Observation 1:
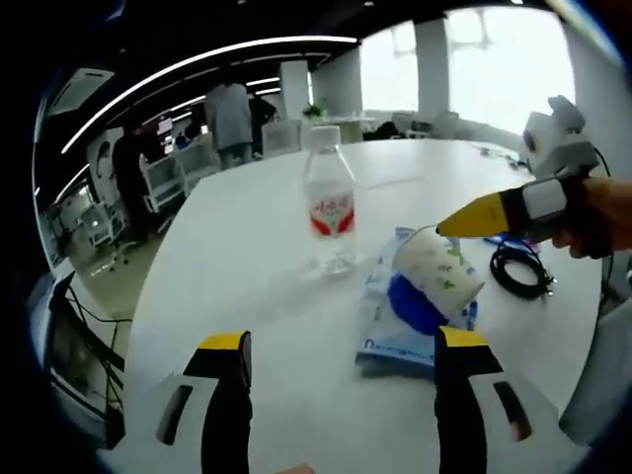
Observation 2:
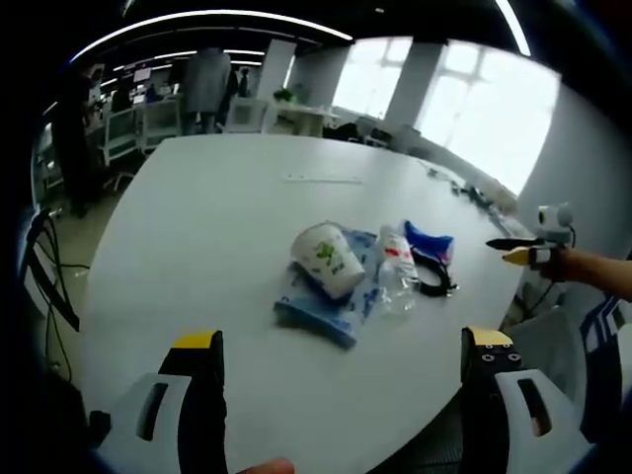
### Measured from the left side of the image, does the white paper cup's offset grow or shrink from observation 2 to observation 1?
Grow

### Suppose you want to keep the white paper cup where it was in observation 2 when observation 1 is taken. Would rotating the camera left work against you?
Yes

